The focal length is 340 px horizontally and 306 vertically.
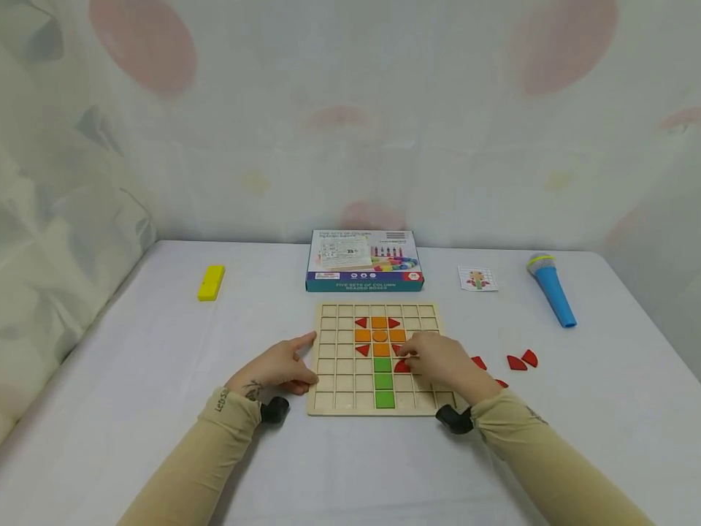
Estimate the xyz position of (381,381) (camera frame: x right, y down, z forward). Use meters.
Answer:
(0.048, 0.202, 0.526)

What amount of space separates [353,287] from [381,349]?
0.483ft

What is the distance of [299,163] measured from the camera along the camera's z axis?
2.198 ft

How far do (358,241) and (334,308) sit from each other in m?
0.19

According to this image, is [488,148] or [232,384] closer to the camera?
[232,384]

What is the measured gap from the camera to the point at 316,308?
24.93 inches

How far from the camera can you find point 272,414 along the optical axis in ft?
1.56

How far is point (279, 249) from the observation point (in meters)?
0.78

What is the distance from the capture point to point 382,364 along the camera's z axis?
0.55m

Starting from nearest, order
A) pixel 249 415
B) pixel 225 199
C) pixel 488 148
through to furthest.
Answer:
pixel 249 415, pixel 488 148, pixel 225 199

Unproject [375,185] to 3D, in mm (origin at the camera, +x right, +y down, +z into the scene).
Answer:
(52, -177, 705)

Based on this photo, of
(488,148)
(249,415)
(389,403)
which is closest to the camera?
(249,415)

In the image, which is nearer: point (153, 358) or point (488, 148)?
point (153, 358)

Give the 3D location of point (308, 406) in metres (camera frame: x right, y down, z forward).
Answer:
(-0.060, 0.230, 0.498)

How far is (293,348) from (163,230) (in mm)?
493

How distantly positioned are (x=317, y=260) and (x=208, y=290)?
221 millimetres

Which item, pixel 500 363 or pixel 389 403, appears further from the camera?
pixel 500 363

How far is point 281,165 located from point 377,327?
1.275 ft

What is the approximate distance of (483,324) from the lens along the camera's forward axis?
616mm

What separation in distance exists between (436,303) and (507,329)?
13.1 cm

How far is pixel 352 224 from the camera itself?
0.79 metres

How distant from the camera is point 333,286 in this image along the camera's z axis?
0.66m

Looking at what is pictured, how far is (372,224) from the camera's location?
0.79m
